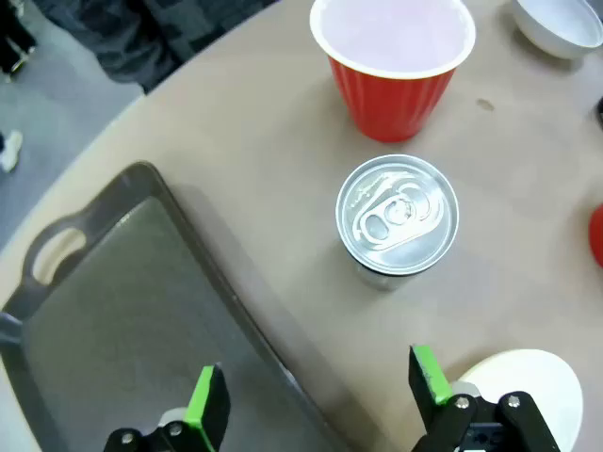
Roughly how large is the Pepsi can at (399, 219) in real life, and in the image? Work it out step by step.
Physical size ≈ 5.0 cm
Edges: (366, 161), (427, 268)
Size in pixels = √((427 - 366)² + (268 - 161)²) = 123 px
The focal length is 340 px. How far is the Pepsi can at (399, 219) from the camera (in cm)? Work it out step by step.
Distance from the camera = focal length × physical size / size in pixels = 340 × 5.0 / 123 = 13.8 cm
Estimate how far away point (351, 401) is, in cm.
22.0
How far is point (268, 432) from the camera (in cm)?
22.2
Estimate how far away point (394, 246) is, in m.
0.128
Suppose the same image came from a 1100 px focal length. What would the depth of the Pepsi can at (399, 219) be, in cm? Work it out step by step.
Distance from the camera = focal length × physical size / size in pixels = 1100 × 5.0 / 123 = 44.7 cm
